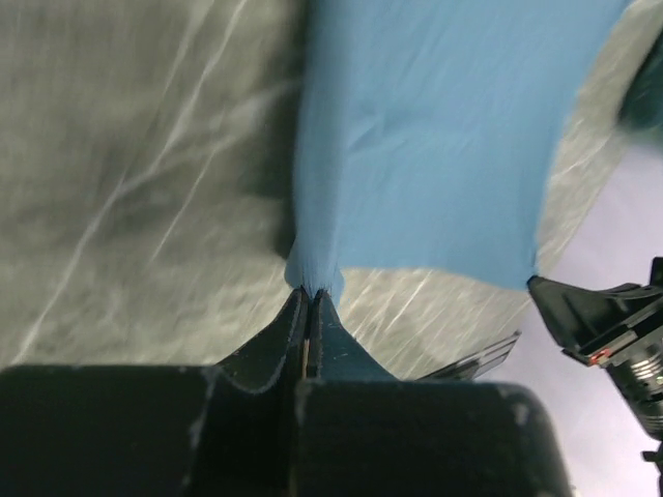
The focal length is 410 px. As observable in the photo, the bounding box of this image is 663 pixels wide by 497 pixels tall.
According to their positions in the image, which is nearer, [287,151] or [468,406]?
[468,406]

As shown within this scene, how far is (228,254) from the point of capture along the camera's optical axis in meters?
0.211

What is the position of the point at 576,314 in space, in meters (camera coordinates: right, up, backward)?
(0.244, -0.062, -0.398)

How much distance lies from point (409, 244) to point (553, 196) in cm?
31.0

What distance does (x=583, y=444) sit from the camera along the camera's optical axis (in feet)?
2.448

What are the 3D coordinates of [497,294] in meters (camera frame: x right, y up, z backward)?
(0.241, -0.062, -0.581)

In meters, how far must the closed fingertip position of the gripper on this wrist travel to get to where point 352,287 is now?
0.161

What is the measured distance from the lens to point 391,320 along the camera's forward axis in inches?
15.07

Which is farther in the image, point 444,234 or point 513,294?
point 513,294

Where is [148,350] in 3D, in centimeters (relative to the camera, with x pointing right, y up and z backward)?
(-9.4, -5.1, -20.8)

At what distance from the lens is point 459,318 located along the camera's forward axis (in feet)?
1.694

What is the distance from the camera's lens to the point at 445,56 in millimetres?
237

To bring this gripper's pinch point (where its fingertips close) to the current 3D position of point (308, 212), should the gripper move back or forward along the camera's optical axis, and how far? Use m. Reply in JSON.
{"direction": "forward", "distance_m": 0.076}

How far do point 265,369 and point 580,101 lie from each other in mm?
481

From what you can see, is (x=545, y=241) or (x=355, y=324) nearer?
(x=355, y=324)

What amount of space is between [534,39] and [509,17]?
48mm

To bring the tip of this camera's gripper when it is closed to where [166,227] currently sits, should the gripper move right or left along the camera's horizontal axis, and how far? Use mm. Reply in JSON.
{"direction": "left", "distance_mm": 67}

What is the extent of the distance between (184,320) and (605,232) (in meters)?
0.747

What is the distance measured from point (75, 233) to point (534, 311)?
82.6 cm

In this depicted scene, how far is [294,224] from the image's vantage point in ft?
0.765

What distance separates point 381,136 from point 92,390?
0.221m

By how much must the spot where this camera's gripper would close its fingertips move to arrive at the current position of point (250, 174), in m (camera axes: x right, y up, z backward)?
(-0.033, 0.055, -0.046)

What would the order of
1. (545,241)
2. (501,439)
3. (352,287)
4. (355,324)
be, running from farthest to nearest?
1. (545,241)
2. (355,324)
3. (352,287)
4. (501,439)

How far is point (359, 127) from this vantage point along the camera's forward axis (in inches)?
8.55

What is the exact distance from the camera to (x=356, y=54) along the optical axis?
0.193 m

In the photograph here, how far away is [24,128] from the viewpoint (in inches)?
5.07

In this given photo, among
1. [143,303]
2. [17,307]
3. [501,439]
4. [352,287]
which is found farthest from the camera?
[352,287]
